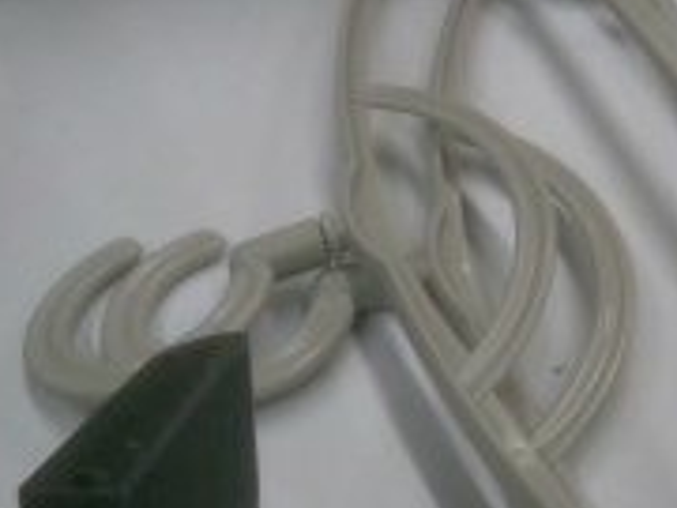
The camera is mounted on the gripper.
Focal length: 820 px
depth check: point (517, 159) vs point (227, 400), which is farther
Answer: Point (517, 159)
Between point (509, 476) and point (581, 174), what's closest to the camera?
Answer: Point (509, 476)
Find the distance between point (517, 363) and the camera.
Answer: 20.2cm
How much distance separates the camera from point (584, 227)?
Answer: 22.4cm
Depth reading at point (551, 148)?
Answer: 25.5cm
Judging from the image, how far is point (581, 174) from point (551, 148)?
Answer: 1.5cm
